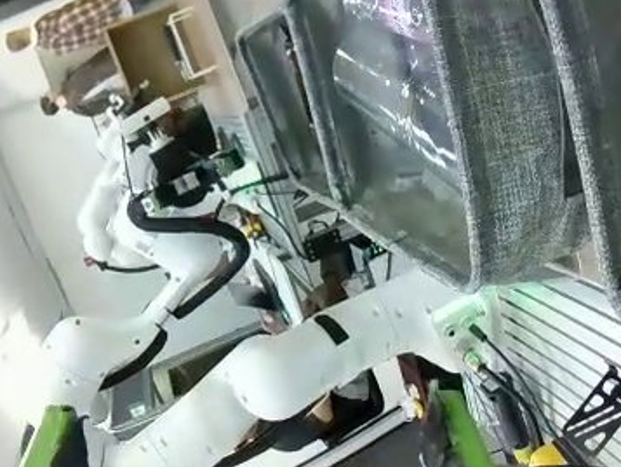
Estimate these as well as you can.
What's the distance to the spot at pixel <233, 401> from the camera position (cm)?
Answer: About 87.0 cm.
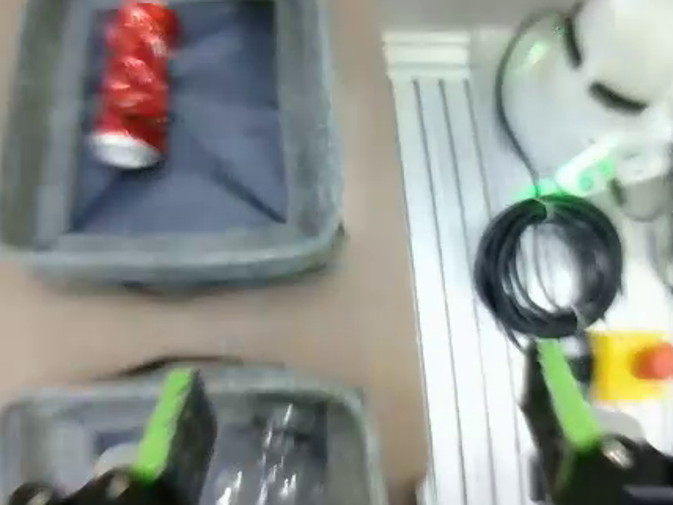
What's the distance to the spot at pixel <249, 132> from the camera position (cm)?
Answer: About 42.2 cm.
